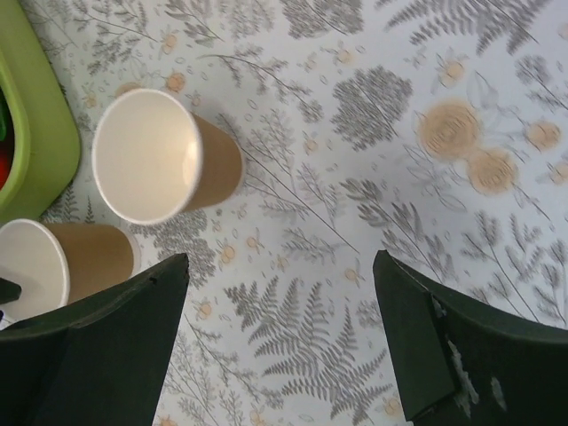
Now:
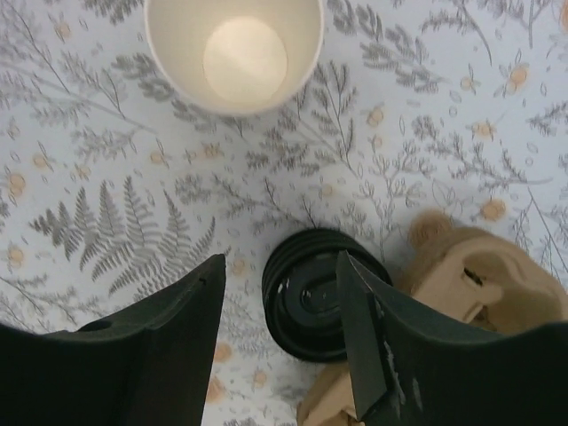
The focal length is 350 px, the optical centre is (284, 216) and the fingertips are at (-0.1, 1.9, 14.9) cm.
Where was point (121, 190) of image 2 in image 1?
[308, 291]
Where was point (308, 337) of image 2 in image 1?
out of view
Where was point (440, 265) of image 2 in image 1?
out of view
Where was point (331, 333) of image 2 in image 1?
out of view
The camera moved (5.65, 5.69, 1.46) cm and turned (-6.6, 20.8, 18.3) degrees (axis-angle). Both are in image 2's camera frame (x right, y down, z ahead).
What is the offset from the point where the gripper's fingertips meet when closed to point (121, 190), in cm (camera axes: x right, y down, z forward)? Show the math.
Same point in image 1: (308, 291)
Lens distortion: small
Without the rotation = (308, 291) rotated by (6.6, -20.8, -18.3) degrees = (197, 261)
Parallax in x = 197 − 121 = 76 px
Pixels from centre = 197 − 284 = -87 px
Depth = (focal length × move right − pixels from centre × move ahead) / parallax = (350 × 5.65 − (-87) × 1.46) / 76 = (1977.5 − (-127.02)) / 76 = 2104.52 / 76 = 27.7 cm
Right of the camera ≈ -13.1 cm
Down from the camera ≈ -2.1 cm
From the fingertips = (right, down, depth) − fingertips = (-13.1, -2.1, 27.7) − (-0.1, 1.9, 14.9) = (-13.0, -4.0, 12.8) cm
Between the fingers? no
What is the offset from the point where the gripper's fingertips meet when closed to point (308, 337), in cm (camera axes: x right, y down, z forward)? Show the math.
Same point in image 1: out of view, so can't triangulate
Depth by eye ≈ 25.3 cm
Right of the camera = (x − centre x) × depth / focal length = (308 − 284) × 25.3 / 350 = 1.7 cm
Down from the camera = (y − centre y) × depth / focal length = (337 − 216) × 25.3 / 350 = 8.7 cm
From the fingertips = (right, down, depth) − fingertips = (1.7, 8.7, 25.3) − (-0.1, 1.9, 14.9) = (1.8, 6.8, 10.4) cm
Between the fingers? no
